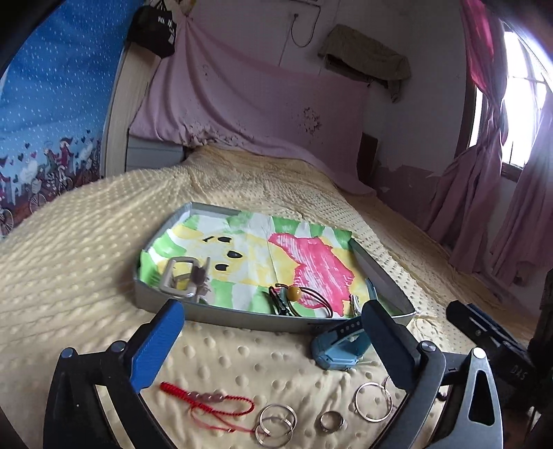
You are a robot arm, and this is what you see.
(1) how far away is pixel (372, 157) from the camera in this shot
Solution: 64.3 inches
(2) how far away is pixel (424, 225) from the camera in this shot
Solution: 39.2 inches
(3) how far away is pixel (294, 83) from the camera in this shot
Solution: 53.3 inches
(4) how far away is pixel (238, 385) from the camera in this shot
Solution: 5.5 inches
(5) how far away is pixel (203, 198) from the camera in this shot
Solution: 18.3 inches
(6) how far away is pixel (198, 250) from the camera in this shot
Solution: 11.6 inches
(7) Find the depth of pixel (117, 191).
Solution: 14.4 inches
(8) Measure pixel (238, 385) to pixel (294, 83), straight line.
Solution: 72.5 inches
